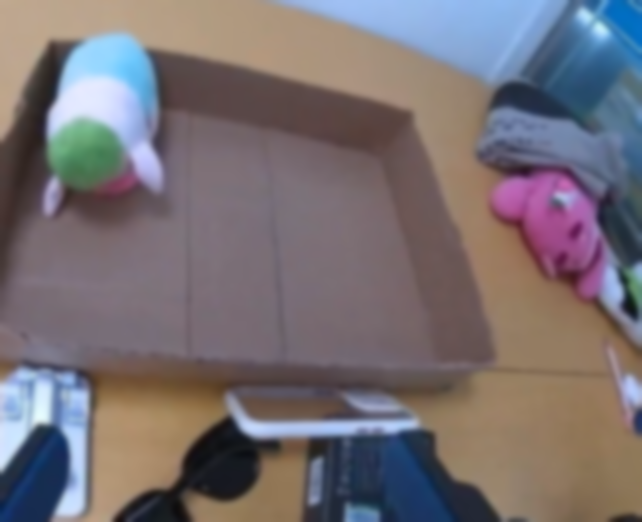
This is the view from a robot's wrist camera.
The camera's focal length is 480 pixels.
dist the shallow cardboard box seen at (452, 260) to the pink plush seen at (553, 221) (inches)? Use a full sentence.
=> The segment joining the shallow cardboard box seen at (452, 260) and the pink plush seen at (553, 221) has a length of 10.5 in.
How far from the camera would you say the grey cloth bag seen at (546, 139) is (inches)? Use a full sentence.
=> From where the picture was taken, the grey cloth bag seen at (546, 139) is about 28.7 in away.
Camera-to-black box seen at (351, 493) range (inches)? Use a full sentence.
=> Seen from the camera, the black box seen at (351, 493) lies at a depth of 12.6 in.
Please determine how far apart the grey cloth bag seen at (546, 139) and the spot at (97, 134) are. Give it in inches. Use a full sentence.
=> The distance from the grey cloth bag seen at (546, 139) to the spot at (97, 134) is 27.1 in.
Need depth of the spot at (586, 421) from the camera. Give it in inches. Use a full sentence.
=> In this image, the depth of the spot at (586, 421) is roughly 21.5 in.
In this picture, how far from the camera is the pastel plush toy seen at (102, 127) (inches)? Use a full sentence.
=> Seen from the camera, the pastel plush toy seen at (102, 127) lies at a depth of 13.4 in.
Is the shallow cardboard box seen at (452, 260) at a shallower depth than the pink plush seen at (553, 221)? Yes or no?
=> yes
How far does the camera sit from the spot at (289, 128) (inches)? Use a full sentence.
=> In camera coordinates, the spot at (289, 128) has a depth of 22.9 in.
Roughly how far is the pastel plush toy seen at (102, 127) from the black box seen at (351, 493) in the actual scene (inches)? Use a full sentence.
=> In the real scene, the pastel plush toy seen at (102, 127) and the black box seen at (351, 493) are separated by 13.3 in, point to point.
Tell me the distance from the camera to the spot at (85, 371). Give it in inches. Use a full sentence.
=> Along the camera's viewing axis, the spot at (85, 371) is 12.6 in out.
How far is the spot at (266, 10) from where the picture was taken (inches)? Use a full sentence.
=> In this image, the depth of the spot at (266, 10) is roughly 33.5 in.
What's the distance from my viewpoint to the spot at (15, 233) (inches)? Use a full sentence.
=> Measured from the camera, the spot at (15, 233) is 13.9 in away.
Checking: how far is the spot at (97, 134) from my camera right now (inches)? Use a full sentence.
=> The spot at (97, 134) is at a depth of 13.2 in.
